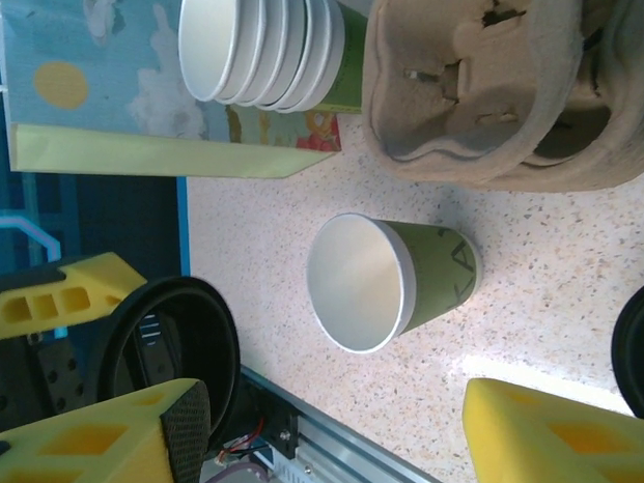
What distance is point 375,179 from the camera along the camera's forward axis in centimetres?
38.1

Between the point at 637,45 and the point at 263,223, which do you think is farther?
the point at 263,223

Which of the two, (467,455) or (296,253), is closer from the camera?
(467,455)

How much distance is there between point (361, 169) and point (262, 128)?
0.10m

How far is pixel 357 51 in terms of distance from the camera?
28.0 cm

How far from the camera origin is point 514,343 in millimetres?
285

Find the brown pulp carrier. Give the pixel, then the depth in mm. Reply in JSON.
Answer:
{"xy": [492, 88], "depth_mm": 191}

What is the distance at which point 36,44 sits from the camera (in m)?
0.26

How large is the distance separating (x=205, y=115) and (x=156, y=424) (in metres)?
0.30

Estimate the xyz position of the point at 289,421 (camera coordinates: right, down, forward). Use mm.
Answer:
(-41, 228, 509)

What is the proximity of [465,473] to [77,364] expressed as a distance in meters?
0.30

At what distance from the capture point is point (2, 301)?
0.547 ft

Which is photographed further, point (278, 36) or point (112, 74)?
point (112, 74)

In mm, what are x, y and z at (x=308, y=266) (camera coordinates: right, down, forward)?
(-9, 18, 286)

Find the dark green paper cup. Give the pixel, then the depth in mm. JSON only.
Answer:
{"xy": [389, 281], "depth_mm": 311}

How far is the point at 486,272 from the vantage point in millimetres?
299

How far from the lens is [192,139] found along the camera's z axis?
0.32 metres

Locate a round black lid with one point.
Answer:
(172, 352)

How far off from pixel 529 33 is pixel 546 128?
0.03m

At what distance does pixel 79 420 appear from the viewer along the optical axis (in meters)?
0.07
